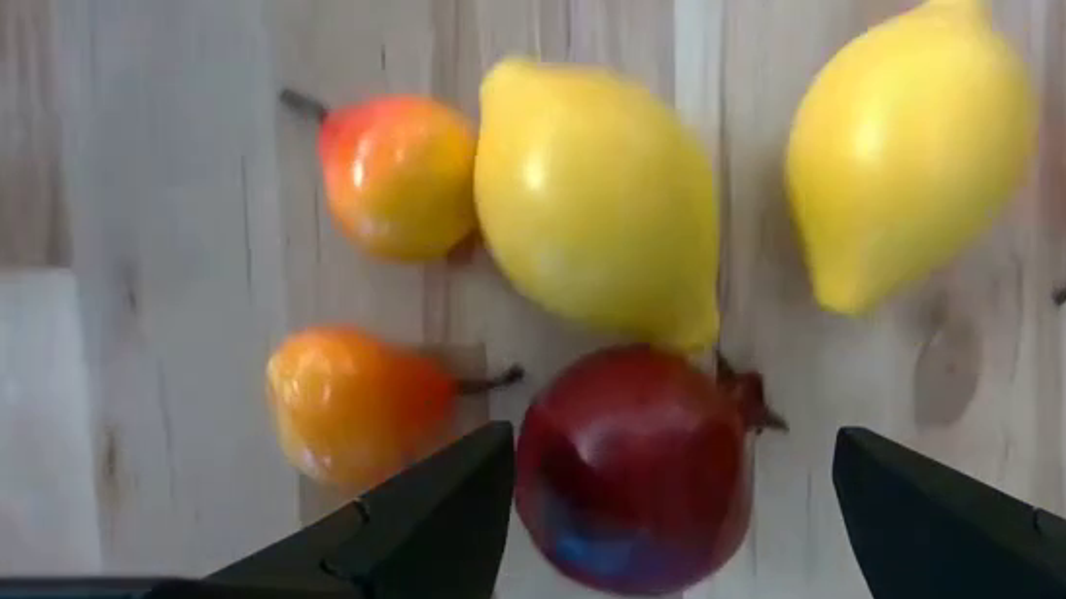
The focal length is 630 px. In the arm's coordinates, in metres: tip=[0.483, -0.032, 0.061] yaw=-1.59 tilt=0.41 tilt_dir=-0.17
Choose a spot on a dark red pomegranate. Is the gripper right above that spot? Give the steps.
Dark red pomegranate: at (633, 485)
Going straight down, the gripper lands at: (680, 465)
Error right in the image: about -0.008 m
Error up in the image: about -0.002 m
Image right, in the arm's axes = (cos(yaw), sin(yaw)) = (cos(-1.59), sin(-1.59)) = (-0.019, -1.000)
Image up, in the arm's axes = (-sin(yaw), cos(yaw)) = (1.000, -0.019)
Move = error right * image right + error up * image up = -0.008 * (-0.019, -1.000) + (-0.002) * (1.000, -0.019) = (-0.002, 0.008) m
Target = tip + move = (0.483, -0.032) + (-0.002, 0.008) = (0.481, -0.024) m
Length of the move = sqrt((-0.002)^2 + 0.008^2) = 0.008 m
Lined up (within 0.02 m)? 0.008 < 0.02, so yes
